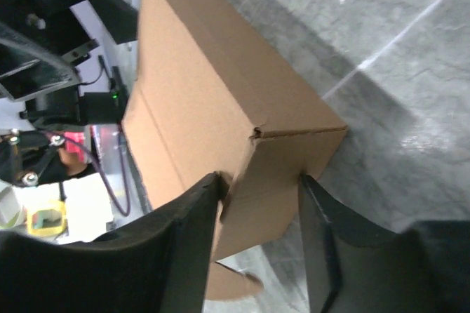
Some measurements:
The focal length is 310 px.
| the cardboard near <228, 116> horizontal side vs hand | left |
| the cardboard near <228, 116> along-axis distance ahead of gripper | 1 centimeter |
